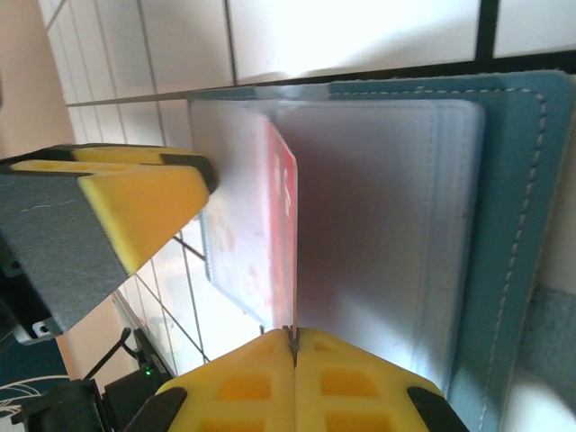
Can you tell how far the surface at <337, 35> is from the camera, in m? 0.098 meters
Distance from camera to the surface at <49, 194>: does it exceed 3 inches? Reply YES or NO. YES
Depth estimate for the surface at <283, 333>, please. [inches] 3.4 inches
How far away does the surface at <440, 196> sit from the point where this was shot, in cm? 7.5 centimeters
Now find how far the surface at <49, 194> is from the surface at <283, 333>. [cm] 8.2 centimeters
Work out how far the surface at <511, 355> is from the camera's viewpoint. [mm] 75 millimeters
